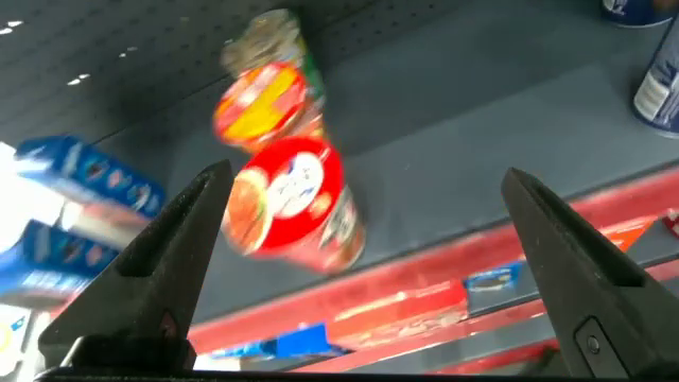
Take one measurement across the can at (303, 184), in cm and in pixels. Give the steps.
Physical span ≈ 9.6 cm
Endpoints: (287, 258), (314, 139)
Span in the image = √((314 − 287)² + (258 − 139)²) = 122 px
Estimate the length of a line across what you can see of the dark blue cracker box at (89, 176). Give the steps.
Physical span ≈ 6.1 cm
Endpoints: (76, 200), (103, 153)
Span in the image = √((103 − 76)² + (200 − 153)²) = 54 px
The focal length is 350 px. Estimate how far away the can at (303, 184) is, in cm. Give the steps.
Distance from the camera = focal length × physical span / span in the image = 350 × 9.6 / 122 = 27.5 cm
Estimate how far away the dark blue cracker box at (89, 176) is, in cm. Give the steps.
Distance from the camera = focal length × physical span / span in the image = 350 × 6.1 / 54 = 39.5 cm
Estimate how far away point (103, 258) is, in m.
0.370
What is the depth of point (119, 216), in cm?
43.1
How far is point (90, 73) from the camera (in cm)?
43.8
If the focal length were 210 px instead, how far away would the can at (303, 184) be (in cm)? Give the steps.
Distance from the camera = focal length × physical span / span in the image = 210 × 9.6 / 122 = 16.5 cm
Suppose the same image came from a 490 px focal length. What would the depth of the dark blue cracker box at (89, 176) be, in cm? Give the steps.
Distance from the camera = focal length × physical span / span in the image = 490 × 6.1 / 54 = 55.4 cm
